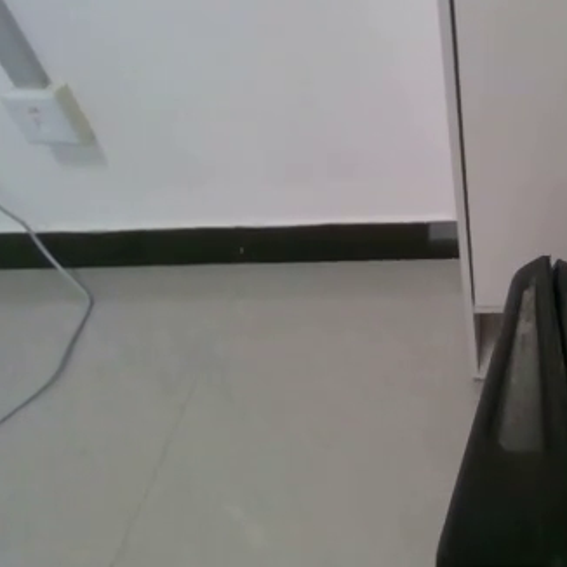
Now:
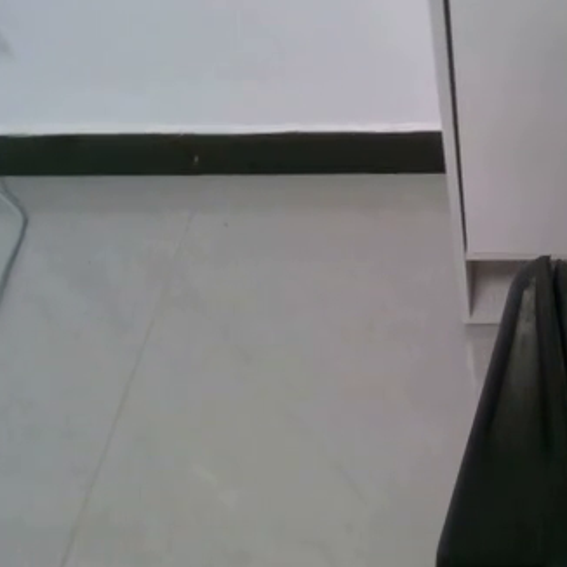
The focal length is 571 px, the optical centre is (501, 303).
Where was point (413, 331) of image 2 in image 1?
[427, 387]
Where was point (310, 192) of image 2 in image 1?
[338, 275]
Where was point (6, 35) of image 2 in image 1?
[104, 153]
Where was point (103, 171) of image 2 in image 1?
[161, 262]
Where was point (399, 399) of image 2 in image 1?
[415, 445]
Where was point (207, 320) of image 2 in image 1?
[245, 382]
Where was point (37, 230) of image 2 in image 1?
[101, 311]
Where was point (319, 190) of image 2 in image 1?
[345, 274]
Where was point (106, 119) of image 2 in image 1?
[171, 217]
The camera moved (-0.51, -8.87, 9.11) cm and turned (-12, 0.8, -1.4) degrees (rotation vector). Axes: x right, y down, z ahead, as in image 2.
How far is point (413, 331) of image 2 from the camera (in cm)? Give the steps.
Match in image 1: (427, 387)
Lens distortion: small
Without the rotation = (427, 387) rotated by (12, -0.8, 1.4) degrees = (419, 265)
Disparity in y = 265 - 331 = -66 px
Pixels from centre = 265 - 303 = -38 px
Depth = (focal length * move down - pixels from centre * move ahead) / disparity = (571 * (-8.87) - (-38) * 9.11) / (-66) = (-5064.77 - (-346.18)) / (-66) = -4718.59 / (-66) = 71.5 cm
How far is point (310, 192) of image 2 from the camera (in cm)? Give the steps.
Match in image 1: (338, 275)
Lens distortion: small
Without the rotation = (338, 275) rotated by (12, -0.8, 1.4) degrees = (326, 147)
Disparity in y = 147 - 192 = -45 px
Pixels from centre = 147 - 303 = -156 px
Depth = (focal length * move down - pixels from centre * move ahead) / disparity = (571 * (-8.87) - (-156) * 9.11) / (-45) = (-5064.77 - (-1421.16)) / (-45) = -3643.61 / (-45) = 81.0 cm
